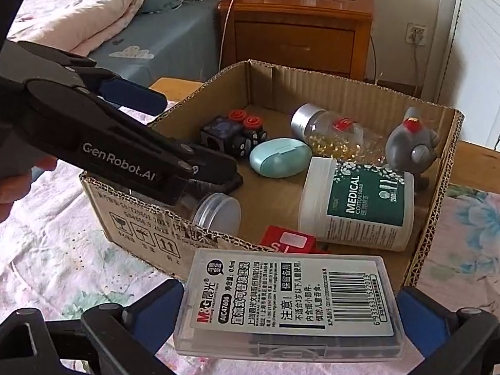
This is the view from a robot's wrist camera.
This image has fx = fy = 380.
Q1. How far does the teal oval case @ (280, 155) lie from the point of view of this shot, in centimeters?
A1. Somewhere near 34.6 centimeters.

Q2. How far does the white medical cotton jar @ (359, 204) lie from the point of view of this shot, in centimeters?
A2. Somewhere near 27.1 centimeters.

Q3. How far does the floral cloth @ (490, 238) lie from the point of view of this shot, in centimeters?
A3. Somewhere near 32.6 centimeters.

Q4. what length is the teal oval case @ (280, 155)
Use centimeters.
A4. I'd say 5.9 centimeters.

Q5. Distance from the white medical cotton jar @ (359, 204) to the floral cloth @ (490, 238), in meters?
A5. Somewhere around 0.152 meters.

